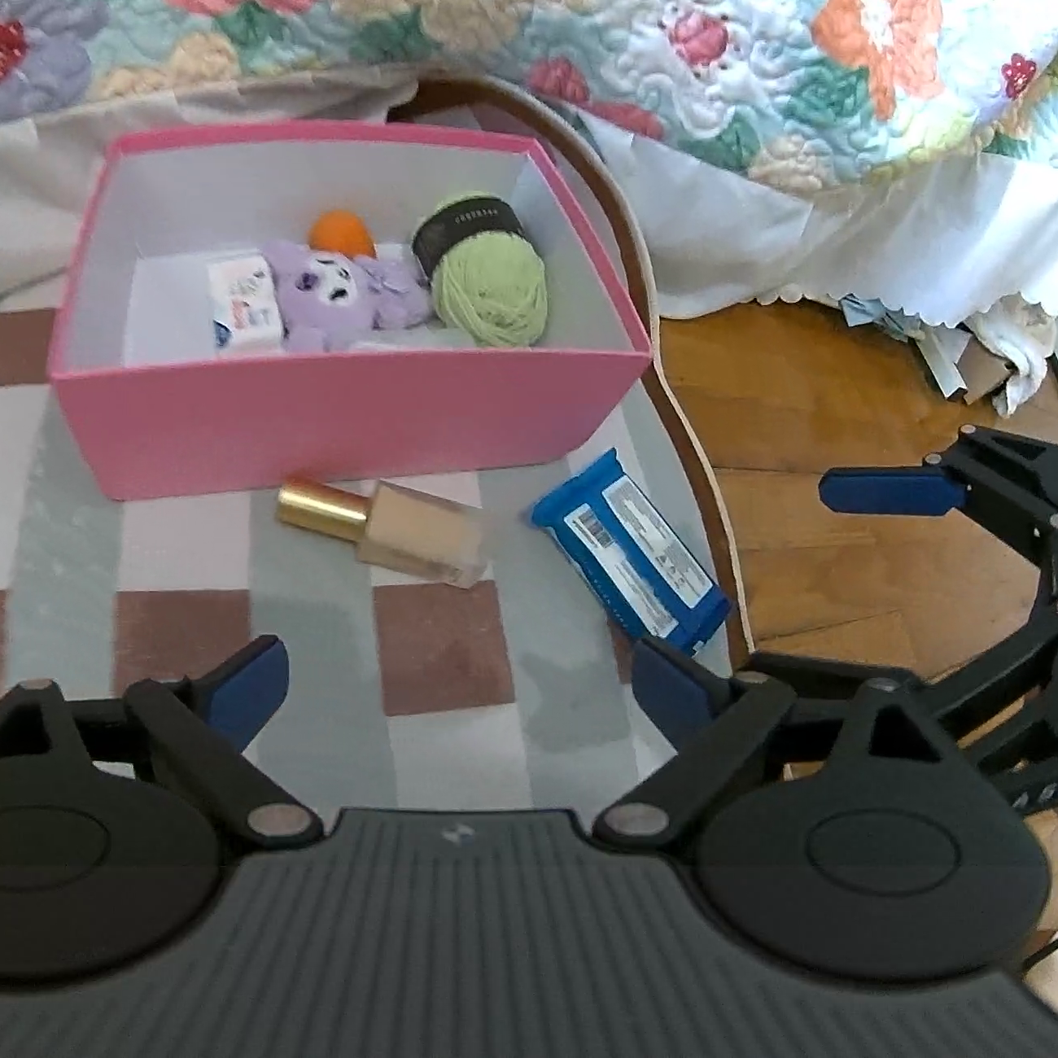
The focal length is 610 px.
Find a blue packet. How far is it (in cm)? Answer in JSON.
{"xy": [653, 585], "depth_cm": 33.4}
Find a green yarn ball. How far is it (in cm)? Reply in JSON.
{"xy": [490, 284], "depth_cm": 34.5}
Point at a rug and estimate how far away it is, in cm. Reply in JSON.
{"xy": [427, 696], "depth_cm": 28.9}
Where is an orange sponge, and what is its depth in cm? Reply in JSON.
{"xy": [341, 233], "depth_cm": 37.3}
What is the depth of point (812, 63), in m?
0.262
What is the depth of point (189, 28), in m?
0.280
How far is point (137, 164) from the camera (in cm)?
29.6
